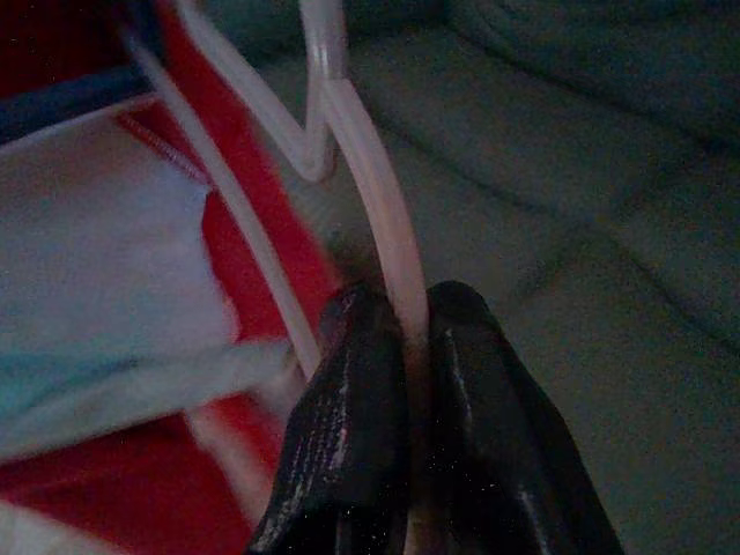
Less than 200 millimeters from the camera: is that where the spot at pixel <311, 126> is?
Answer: Yep.
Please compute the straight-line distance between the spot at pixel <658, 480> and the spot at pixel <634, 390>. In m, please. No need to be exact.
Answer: It's about 0.06 meters.
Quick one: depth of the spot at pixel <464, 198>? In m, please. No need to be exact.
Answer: Around 0.47 meters.
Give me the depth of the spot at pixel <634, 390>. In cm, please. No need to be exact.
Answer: 35 centimeters, roughly.
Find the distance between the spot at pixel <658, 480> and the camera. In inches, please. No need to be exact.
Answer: About 12 inches.
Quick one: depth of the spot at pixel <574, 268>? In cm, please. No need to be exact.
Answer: It's about 42 centimeters away.
